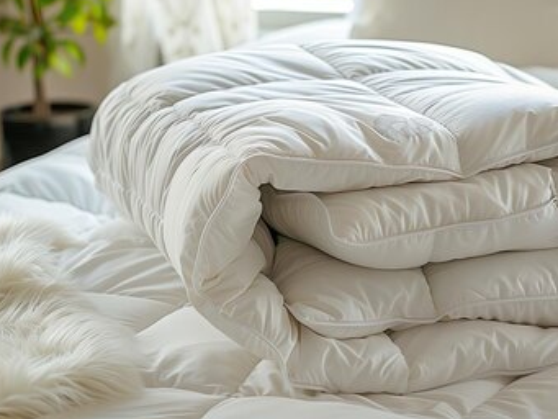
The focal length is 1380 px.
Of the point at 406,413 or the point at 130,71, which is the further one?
the point at 130,71

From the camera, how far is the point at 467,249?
4.34 feet

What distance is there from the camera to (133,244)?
67.5 inches

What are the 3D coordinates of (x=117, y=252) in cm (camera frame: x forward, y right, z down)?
(169, -20, 5)

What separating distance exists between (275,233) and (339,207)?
0.13 meters

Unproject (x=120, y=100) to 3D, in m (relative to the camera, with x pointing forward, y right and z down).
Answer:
(1.71, -0.19, -0.13)

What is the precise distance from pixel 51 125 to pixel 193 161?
6.39ft

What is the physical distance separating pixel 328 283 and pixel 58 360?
258mm

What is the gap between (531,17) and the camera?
235 cm

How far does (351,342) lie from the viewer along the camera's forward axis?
1.28 metres

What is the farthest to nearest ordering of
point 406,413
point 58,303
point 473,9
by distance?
1. point 473,9
2. point 58,303
3. point 406,413

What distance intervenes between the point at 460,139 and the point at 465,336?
19 centimetres

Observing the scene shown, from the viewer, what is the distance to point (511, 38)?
7.69ft

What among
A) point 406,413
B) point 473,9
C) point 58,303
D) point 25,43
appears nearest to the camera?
point 406,413

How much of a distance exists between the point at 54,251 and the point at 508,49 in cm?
97

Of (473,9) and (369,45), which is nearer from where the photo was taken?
(369,45)

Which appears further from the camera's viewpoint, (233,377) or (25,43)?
(25,43)

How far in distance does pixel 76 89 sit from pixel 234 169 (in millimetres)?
2515

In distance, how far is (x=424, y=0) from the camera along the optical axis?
239 cm

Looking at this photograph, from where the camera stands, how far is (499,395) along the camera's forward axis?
1.29m

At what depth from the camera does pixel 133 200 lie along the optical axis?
1574 mm

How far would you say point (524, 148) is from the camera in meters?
1.32

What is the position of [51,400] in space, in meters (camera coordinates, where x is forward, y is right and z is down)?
(1.25, -0.20, 0.17)
